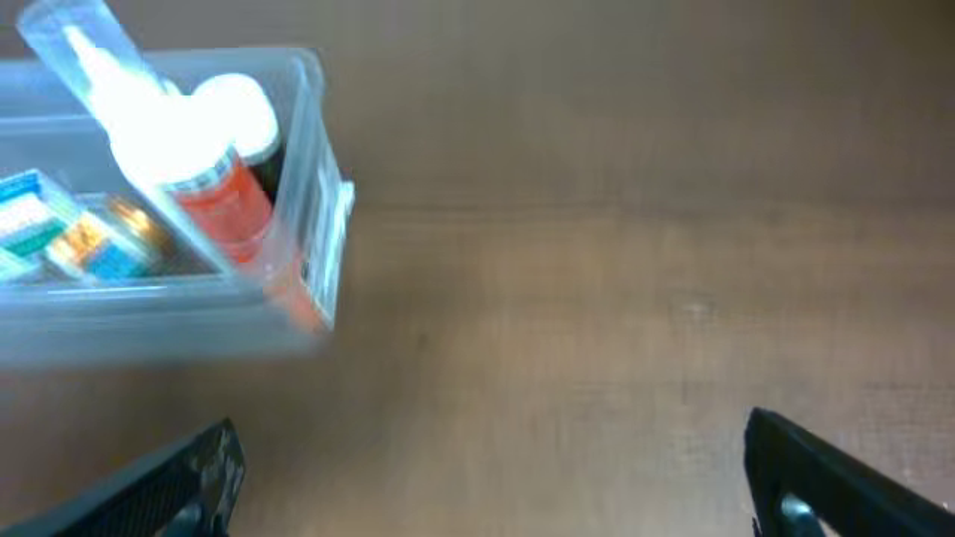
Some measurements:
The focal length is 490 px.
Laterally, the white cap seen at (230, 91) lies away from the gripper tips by 10.1 cm left.
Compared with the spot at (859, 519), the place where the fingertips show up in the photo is higher.
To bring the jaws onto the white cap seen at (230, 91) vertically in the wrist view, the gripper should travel 5.5 cm up.
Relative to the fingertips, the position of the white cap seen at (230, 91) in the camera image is higher.
